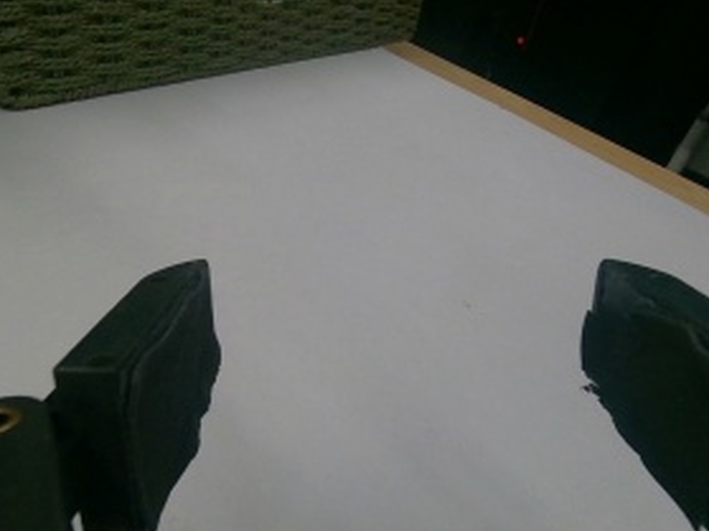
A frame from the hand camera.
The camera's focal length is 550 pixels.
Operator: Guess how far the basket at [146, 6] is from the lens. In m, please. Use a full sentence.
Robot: From the look of it, the basket at [146, 6] is 0.328 meters from the camera.
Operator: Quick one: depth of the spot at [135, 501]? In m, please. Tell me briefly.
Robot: The camera depth at the spot at [135, 501] is 0.068 meters.
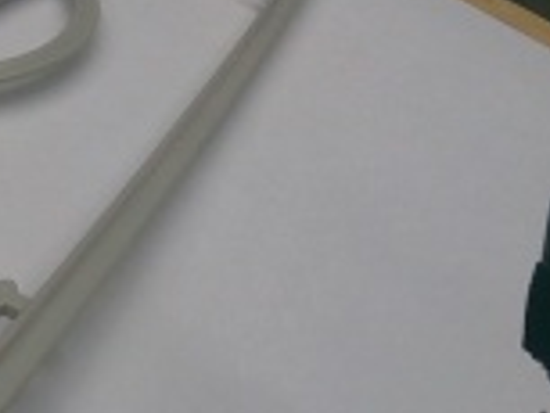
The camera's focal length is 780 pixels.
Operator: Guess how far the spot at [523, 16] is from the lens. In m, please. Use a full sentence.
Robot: From the look of it, the spot at [523, 16] is 0.503 meters from the camera.
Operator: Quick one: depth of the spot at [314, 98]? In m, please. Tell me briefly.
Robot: The camera depth at the spot at [314, 98] is 0.312 meters.
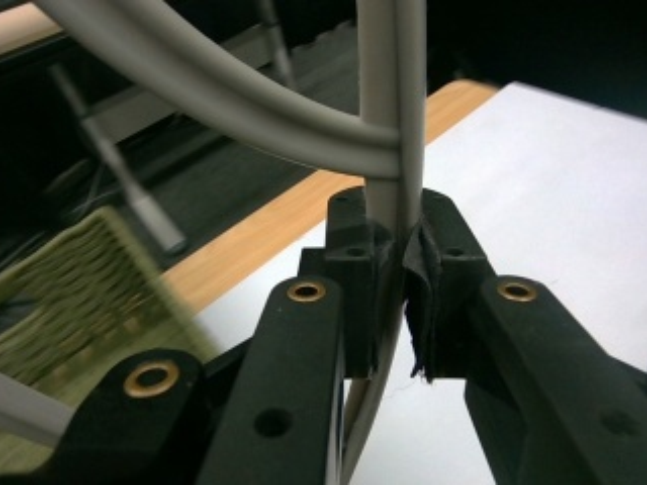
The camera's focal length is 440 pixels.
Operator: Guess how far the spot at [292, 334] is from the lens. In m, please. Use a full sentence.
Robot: From the look of it, the spot at [292, 334] is 0.067 meters from the camera.
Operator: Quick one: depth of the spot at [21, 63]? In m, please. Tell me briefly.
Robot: The camera depth at the spot at [21, 63] is 0.850 meters.
